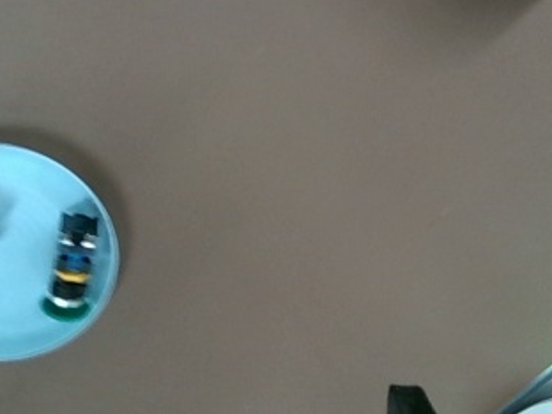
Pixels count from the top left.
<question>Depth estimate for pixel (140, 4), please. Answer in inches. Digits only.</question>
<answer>18.8</answer>
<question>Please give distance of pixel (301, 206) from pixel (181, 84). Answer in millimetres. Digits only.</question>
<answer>143</answer>
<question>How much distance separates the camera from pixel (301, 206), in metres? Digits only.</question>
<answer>0.569</answer>
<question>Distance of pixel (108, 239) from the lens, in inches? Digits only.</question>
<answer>21.1</answer>
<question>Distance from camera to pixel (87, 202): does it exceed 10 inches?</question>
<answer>yes</answer>
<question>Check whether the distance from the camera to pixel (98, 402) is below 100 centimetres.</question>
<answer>yes</answer>
